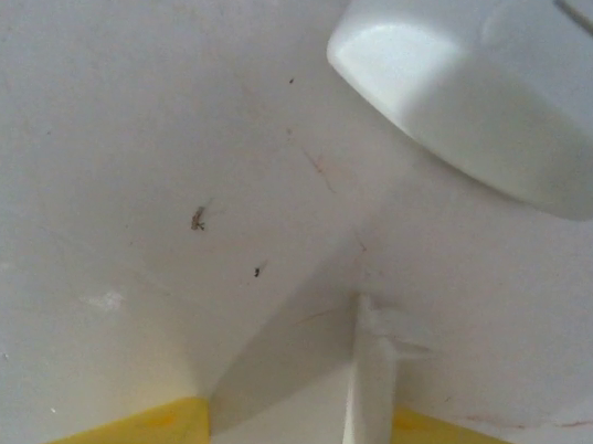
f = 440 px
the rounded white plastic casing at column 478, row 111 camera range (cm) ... 6
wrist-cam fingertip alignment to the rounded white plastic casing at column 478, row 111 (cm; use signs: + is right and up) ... (+3, +6)
